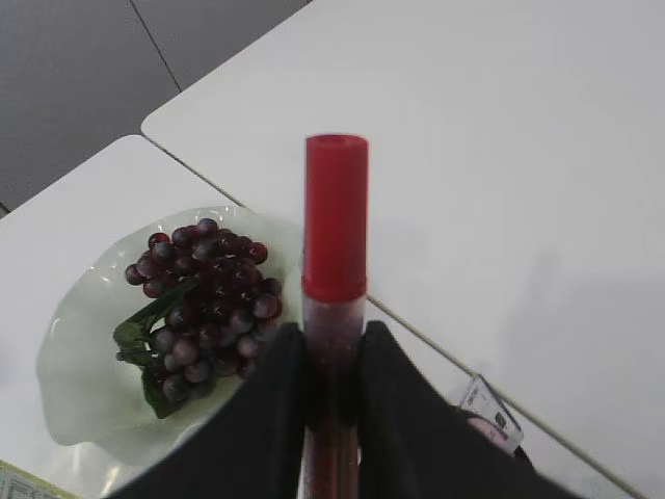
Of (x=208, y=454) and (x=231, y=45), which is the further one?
(x=231, y=45)

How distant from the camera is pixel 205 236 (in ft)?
1.41

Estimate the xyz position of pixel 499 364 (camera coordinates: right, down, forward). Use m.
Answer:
(0.117, 0.096, 0.364)

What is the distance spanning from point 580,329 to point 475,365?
7.9 cm

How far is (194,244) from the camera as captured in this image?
1.385ft

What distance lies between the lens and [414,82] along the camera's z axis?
614 mm

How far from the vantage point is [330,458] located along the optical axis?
0.354 feet

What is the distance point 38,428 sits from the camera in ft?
1.39

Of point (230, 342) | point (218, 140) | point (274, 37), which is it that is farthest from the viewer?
point (274, 37)

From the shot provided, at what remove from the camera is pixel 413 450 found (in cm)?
6.9

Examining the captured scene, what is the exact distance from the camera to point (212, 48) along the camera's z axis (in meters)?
1.17

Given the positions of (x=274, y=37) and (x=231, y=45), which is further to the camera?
(x=231, y=45)

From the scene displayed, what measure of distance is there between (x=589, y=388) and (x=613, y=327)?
0.05m

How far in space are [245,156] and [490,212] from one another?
0.29 m

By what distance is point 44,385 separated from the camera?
1.232 feet

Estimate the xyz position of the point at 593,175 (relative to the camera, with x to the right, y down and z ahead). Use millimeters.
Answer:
(229, -48, 454)

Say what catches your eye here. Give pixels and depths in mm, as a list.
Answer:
- red colored glue tube (336, 270): 95 mm

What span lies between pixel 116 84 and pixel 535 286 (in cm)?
94.7
